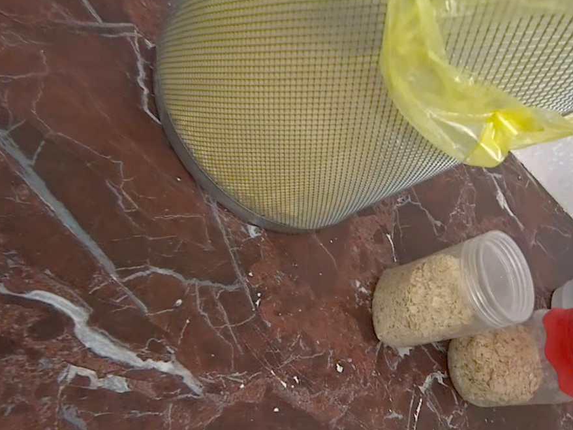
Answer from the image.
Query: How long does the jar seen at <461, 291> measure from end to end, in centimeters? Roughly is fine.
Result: 13
